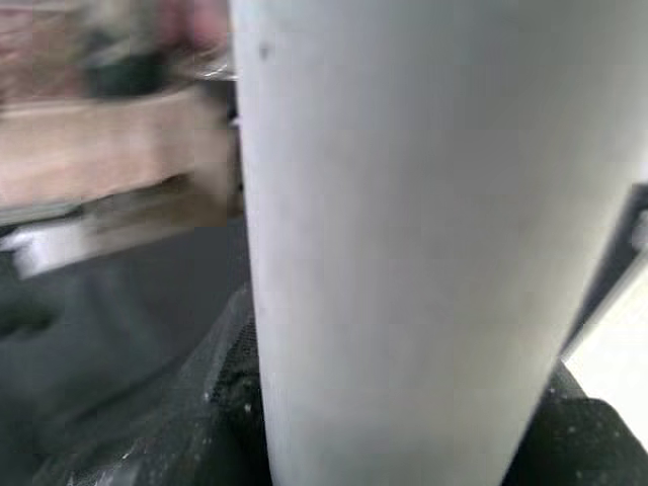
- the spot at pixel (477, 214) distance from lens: 0.04 m
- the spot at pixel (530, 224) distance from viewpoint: 0.04 m
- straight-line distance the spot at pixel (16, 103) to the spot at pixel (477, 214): 0.99 m
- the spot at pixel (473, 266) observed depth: 0.05 m
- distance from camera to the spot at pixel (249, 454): 0.06 m
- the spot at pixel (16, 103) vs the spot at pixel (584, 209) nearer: the spot at pixel (584, 209)
